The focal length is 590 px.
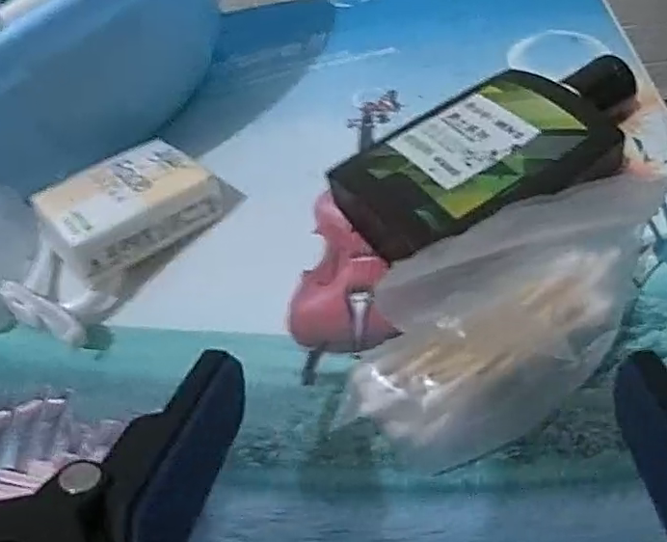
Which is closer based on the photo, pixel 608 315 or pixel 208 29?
pixel 608 315

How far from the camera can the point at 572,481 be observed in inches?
5.32

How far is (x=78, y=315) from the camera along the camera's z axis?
0.208 meters

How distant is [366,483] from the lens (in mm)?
150

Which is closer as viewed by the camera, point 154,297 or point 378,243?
point 378,243

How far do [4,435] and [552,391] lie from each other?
184mm

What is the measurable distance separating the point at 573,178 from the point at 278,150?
126 mm

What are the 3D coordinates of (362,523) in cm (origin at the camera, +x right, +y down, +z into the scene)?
(0.6, 6.5, 14.4)

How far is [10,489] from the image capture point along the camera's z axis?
172 mm

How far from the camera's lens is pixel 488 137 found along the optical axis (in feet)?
0.619

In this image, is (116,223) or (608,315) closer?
(608,315)

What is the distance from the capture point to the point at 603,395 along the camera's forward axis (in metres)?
0.147

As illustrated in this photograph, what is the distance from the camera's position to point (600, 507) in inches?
5.05

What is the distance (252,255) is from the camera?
0.213 m

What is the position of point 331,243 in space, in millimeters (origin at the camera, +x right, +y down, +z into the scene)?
(-1, -10, 207)

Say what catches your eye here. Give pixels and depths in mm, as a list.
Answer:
- dark green bottle (486, 155): 184 mm

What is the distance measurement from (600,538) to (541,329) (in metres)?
0.056

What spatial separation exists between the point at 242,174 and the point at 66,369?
10.7cm
